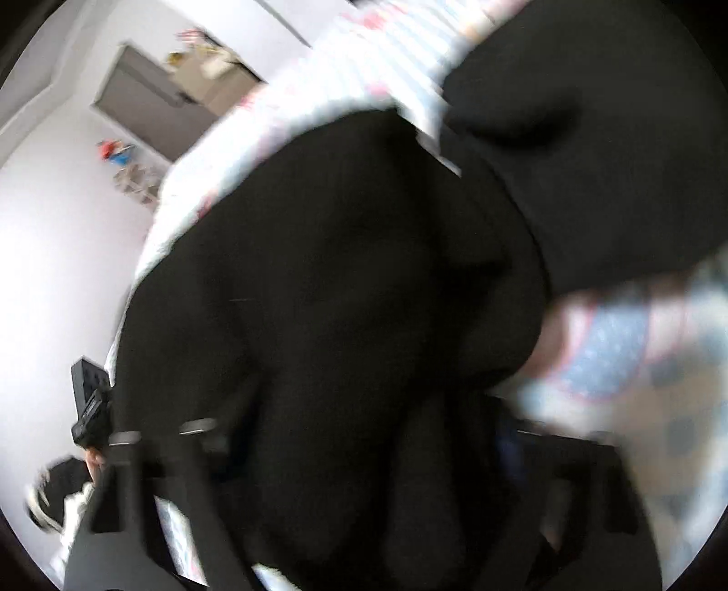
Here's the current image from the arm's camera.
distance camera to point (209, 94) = 1.371 m
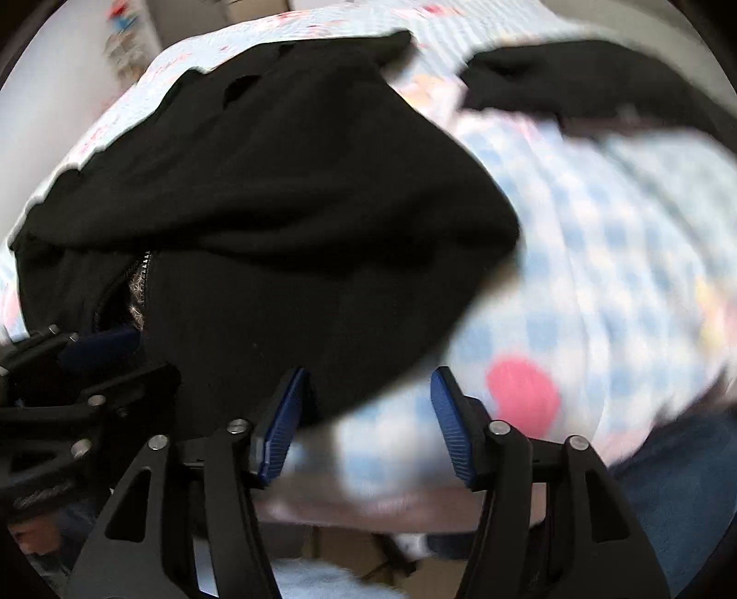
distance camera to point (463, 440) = 0.075 m
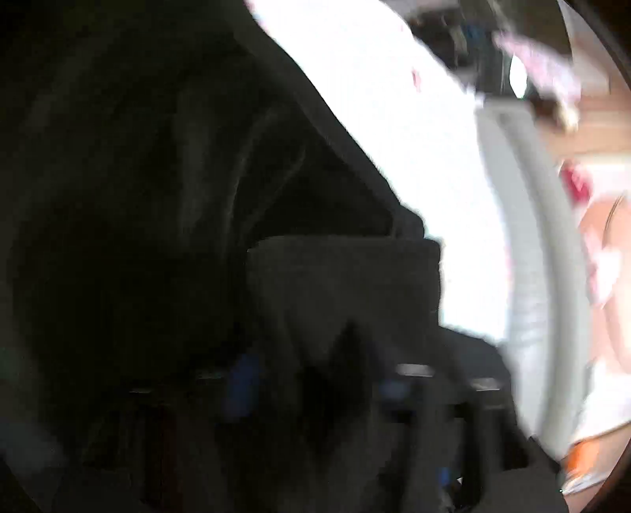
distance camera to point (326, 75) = 0.280 m
